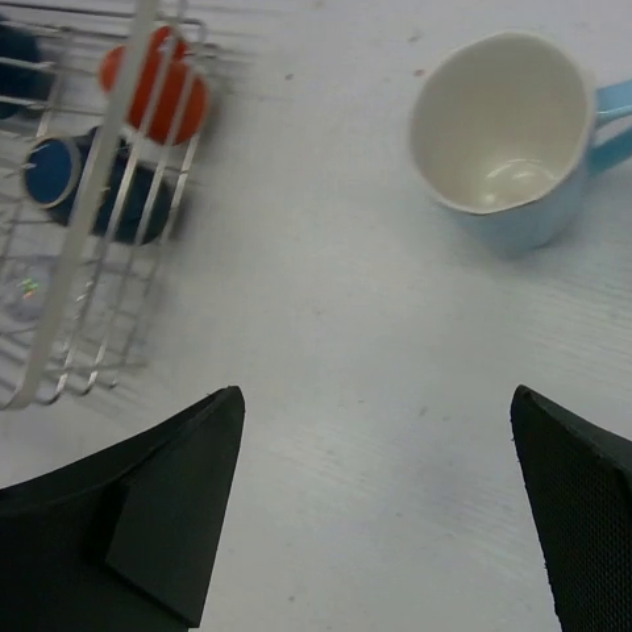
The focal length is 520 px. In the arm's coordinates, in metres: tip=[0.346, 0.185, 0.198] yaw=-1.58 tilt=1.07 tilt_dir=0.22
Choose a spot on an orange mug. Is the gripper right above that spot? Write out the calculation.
Orange mug: at (177, 73)
Spot straight below the gripper: (493, 393)
Gap right in the picture ≈ -0.199 m
Gap up in the picture ≈ 0.221 m
Picture right, in the arm's axes = (cos(yaw), sin(yaw)) = (cos(-1.58), sin(-1.58)) = (-0.009, -1.000)
Picture up, in the arm's axes = (-sin(yaw), cos(yaw)) = (1.000, -0.009)
Move = gap right × picture right + gap up × picture up = -0.199 × (-0.009, -1.000) + 0.221 × (1.000, -0.009) = (0.223, 0.197) m
Goal = tip + move = (0.346, 0.185) + (0.223, 0.197) = (0.569, 0.382) m
Distance to move = √(0.223² + 0.197²) = 0.298 m
Lined up (within 0.02 m)? 0.298 ≥ 0.02, so no
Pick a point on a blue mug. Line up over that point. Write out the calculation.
Blue mug: at (507, 115)
Spot straight below the gripper: (493, 393)
Gap right in the picture ≈ 0.025 m
Gap up in the picture ≈ 0.139 m
Picture right, in the arm's axes = (cos(yaw), sin(yaw)) = (cos(-1.58), sin(-1.58)) = (-0.009, -1.000)
Picture up, in the arm's axes = (-sin(yaw), cos(yaw)) = (1.000, -0.009)
Move = gap right × picture right + gap up × picture up = 0.025 × (-0.009, -1.000) + 0.139 × (1.000, -0.009) = (0.139, -0.026) m
Goal = tip + move = (0.346, 0.185) + (0.139, -0.026) = (0.485, 0.159) m
Distance to move = √(0.139² + (-0.026)²) = 0.141 m
Lined up before moving (within 0.02 m)? 0.141 ≥ 0.02, so no
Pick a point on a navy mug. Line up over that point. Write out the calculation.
Navy mug: at (57, 158)
Spot straight below the gripper: (493, 393)
Gap right in the picture ≈ -0.248 m
Gap up in the picture ≈ 0.147 m
Picture right, in the arm's axes = (cos(yaw), sin(yaw)) = (cos(-1.58), sin(-1.58)) = (-0.009, -1.000)
Picture up, in the arm's axes = (-sin(yaw), cos(yaw)) = (1.000, -0.009)
Move = gap right × picture right + gap up × picture up = -0.248 × (-0.009, -1.000) + 0.147 × (1.000, -0.009) = (0.149, 0.247) m
Goal = tip + move = (0.346, 0.185) + (0.149, 0.247) = (0.495, 0.432) m
Distance to move = √(0.149² + 0.247²) = 0.288 m
Lined up before moving (within 0.02 m)? 0.288 ≥ 0.02, so no
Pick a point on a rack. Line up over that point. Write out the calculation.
Rack: at (50, 302)
Spot straight below the gripper: (493, 393)
Gap right in the picture ≈ -0.241 m
Gap up in the picture ≈ 0.053 m
Picture right, in the arm's axes = (cos(yaw), sin(yaw)) = (cos(-1.58), sin(-1.58)) = (-0.009, -1.000)
Picture up, in the arm's axes = (-sin(yaw), cos(yaw)) = (1.000, -0.009)
Move = gap right × picture right + gap up × picture up = -0.241 × (-0.009, -1.000) + 0.053 × (1.000, -0.009) = (0.055, 0.241) m
Goal = tip + move = (0.346, 0.185) + (0.055, 0.241) = (0.401, 0.426) m
Distance to move = √(0.055² + 0.241²) = 0.247 m
Lined up before moving (within 0.02 m)? 0.247 ≥ 0.02, so no
